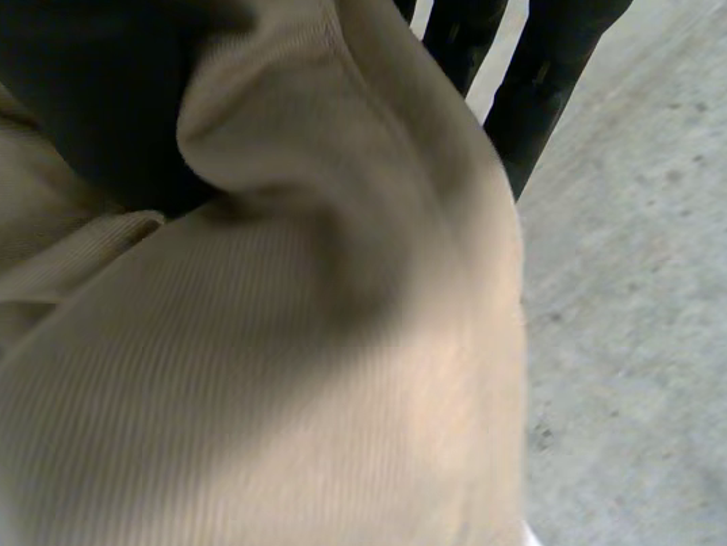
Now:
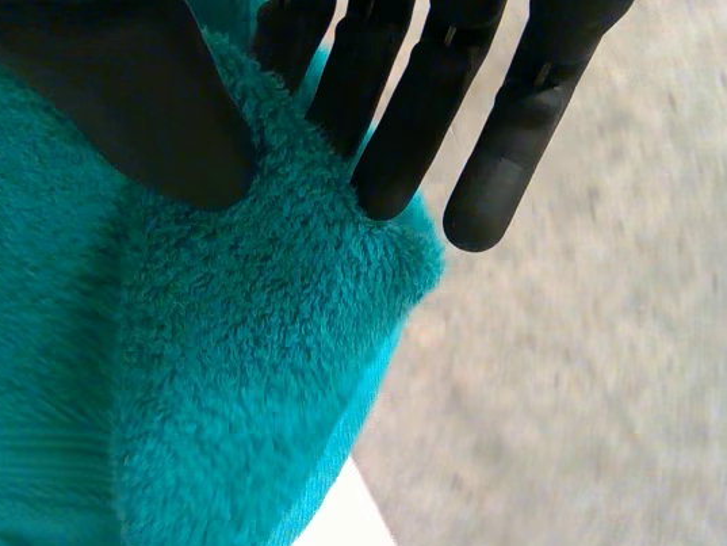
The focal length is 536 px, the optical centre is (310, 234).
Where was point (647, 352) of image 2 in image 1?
out of view
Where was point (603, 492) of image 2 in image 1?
out of view
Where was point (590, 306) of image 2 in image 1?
out of view
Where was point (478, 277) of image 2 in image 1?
[689, 325]
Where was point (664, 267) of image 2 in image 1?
out of view
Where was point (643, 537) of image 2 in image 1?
out of view
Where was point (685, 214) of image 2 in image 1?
out of view
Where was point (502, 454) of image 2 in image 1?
out of view
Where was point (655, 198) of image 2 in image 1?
out of view
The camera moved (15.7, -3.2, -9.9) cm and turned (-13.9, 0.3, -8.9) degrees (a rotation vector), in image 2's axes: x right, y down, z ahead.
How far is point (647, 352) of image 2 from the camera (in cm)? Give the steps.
In image 1: out of view, so can't triangulate
Estimated depth: about 54.9 cm
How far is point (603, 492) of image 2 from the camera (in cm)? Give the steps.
In image 1: out of view, so can't triangulate
Estimated depth: about 55.4 cm
